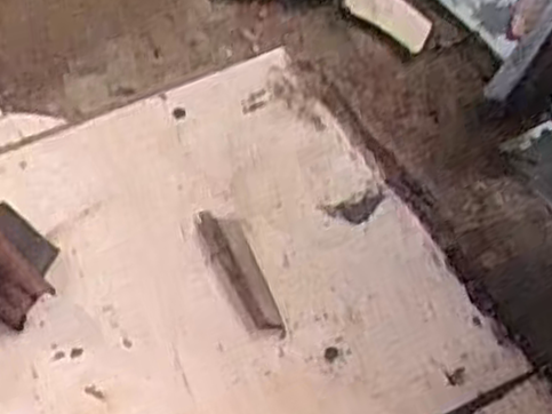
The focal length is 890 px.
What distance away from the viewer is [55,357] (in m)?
0.681

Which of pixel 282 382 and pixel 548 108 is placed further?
pixel 548 108

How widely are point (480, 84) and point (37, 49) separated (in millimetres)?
428

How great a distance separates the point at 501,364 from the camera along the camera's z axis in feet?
2.263

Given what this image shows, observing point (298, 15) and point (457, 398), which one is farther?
point (298, 15)

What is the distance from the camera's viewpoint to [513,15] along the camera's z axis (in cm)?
90.0

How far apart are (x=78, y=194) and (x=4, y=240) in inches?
3.49

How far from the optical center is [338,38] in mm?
913

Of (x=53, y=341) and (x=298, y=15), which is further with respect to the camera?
(x=298, y=15)

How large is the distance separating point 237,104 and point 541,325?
0.340 meters

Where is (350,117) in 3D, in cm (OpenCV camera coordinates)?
(6.8, -8.2, 83.5)

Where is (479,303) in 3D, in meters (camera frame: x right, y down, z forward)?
(0.164, 0.078, 0.731)

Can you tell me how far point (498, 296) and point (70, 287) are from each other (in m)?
0.346

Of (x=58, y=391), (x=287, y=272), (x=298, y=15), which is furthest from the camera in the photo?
(x=298, y=15)

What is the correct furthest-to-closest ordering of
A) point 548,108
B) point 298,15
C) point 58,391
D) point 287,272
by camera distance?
point 298,15
point 548,108
point 287,272
point 58,391

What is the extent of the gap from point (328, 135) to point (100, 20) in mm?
268

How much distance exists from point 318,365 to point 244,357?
2.27 inches

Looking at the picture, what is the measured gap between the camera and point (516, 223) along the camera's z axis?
74.4 centimetres

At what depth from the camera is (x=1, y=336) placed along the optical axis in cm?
68.9

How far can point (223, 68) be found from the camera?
2.900 feet

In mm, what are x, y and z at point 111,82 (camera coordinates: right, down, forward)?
(-159, -120, 859)

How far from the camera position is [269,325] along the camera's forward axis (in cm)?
70.5

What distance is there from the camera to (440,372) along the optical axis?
27.13 inches
